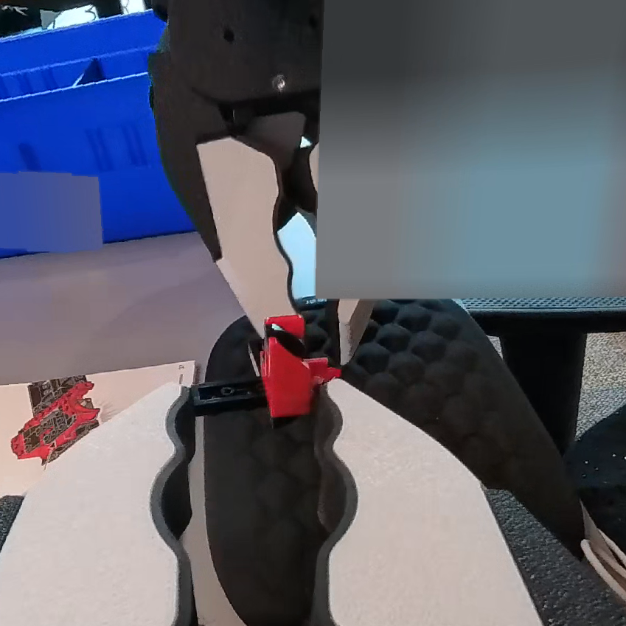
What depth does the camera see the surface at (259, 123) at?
The depth is 24.5 centimetres.
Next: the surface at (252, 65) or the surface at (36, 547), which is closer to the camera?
The surface at (36, 547) is nearer.
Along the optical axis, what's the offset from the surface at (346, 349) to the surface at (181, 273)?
by 13.9 centimetres
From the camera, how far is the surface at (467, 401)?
Its depth is about 22.9 centimetres.
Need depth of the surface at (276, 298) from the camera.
Approximately 23.2 centimetres.
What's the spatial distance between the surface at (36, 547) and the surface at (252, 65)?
They're about 19.2 centimetres apart.
